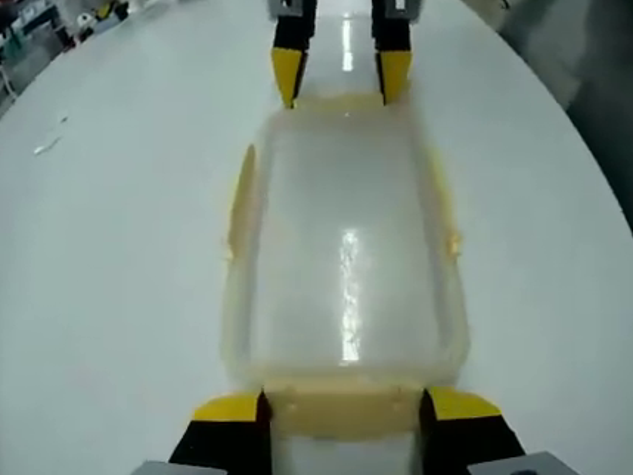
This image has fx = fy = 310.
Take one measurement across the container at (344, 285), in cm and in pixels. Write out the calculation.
True span: about 12.4 cm
Edge pixels: (229, 241), (459, 241)
Apparent span = 459 - 229 = 230 px
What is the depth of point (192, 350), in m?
0.140
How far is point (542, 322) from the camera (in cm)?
13.9
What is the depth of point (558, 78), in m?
0.256
